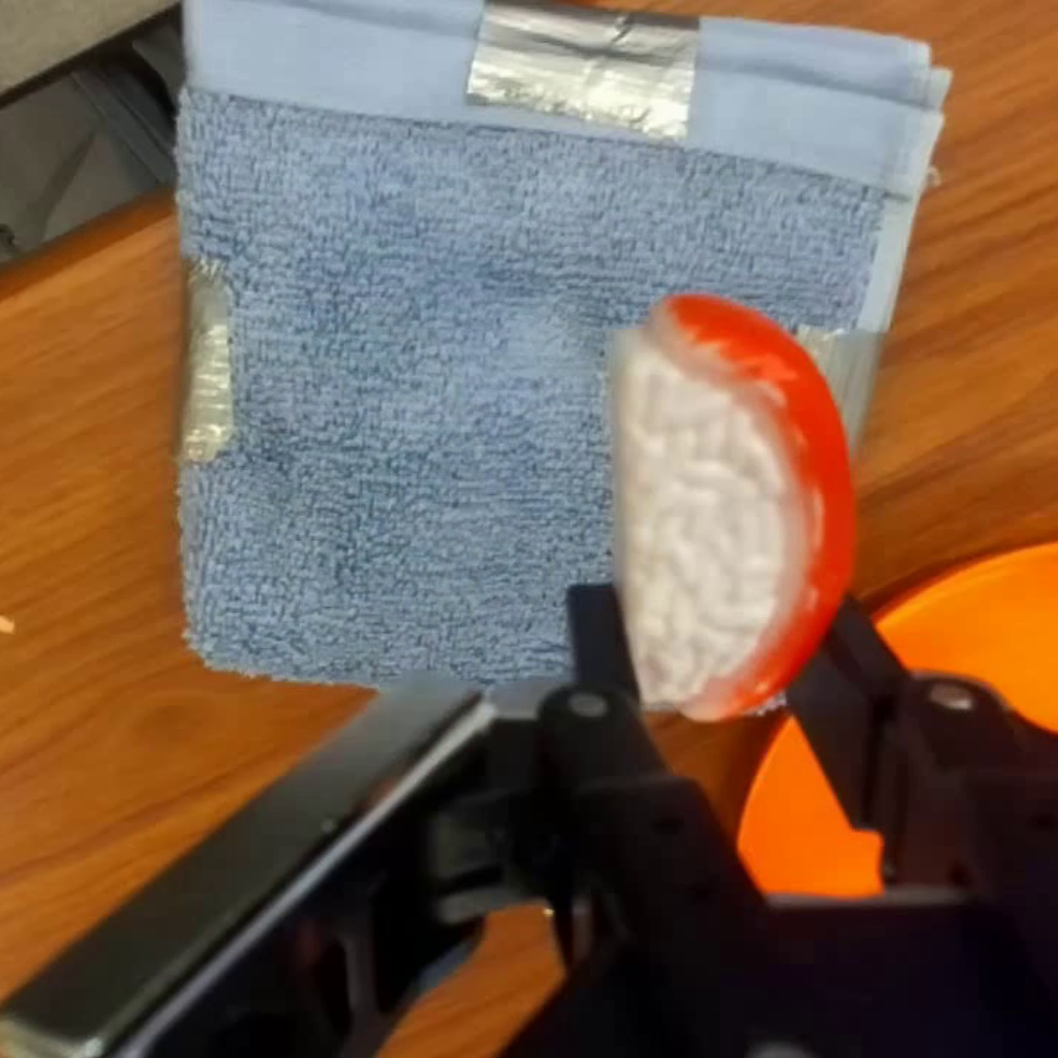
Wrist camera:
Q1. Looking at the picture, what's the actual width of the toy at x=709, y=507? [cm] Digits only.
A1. 3.1

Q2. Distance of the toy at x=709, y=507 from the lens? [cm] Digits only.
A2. 14.0

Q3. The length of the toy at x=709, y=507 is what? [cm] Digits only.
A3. 5.6

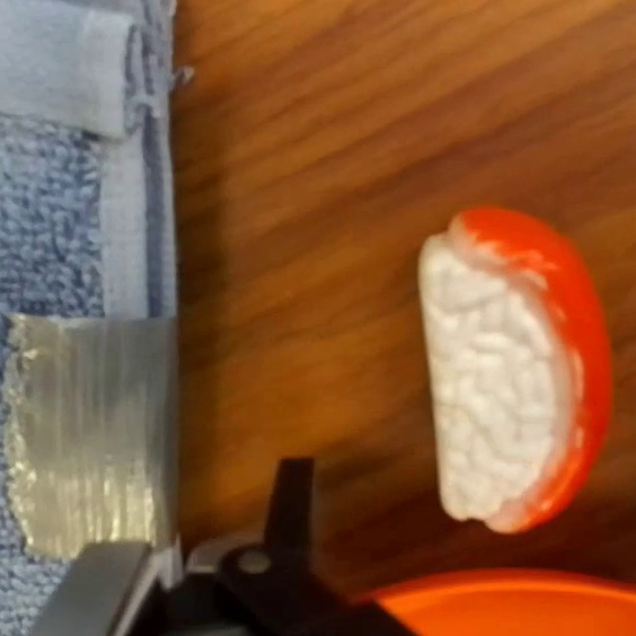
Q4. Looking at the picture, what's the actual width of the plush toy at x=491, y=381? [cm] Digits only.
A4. 3.2

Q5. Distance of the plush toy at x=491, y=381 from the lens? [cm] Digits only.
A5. 14.3

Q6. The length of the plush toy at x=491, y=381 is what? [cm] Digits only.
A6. 5.7

